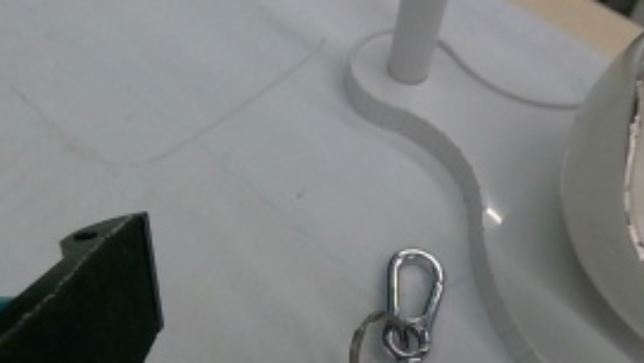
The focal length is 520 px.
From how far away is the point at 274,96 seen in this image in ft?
0.829

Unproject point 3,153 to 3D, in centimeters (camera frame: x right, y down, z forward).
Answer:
(-13.3, -1.2, 22.3)

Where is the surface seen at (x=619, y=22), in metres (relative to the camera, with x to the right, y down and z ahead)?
(0.196, -0.105, 0.336)

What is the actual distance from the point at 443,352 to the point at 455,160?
8.6 cm

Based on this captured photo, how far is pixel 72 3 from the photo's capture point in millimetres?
281

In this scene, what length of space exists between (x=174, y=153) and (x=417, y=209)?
0.108 m

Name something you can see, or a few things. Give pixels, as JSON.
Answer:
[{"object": "key ring", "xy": [398, 323]}]

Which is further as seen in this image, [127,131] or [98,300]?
[127,131]

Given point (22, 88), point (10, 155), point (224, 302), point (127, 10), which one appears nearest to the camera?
point (224, 302)

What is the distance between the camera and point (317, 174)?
22.8 cm

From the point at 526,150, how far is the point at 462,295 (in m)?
0.075

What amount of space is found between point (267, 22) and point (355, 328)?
174mm

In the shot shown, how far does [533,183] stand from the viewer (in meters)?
0.217

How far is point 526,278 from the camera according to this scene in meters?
0.191

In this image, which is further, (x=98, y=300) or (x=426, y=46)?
(x=426, y=46)

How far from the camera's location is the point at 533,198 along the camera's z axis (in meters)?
0.213

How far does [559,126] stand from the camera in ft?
0.782

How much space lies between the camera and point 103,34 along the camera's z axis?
269 mm
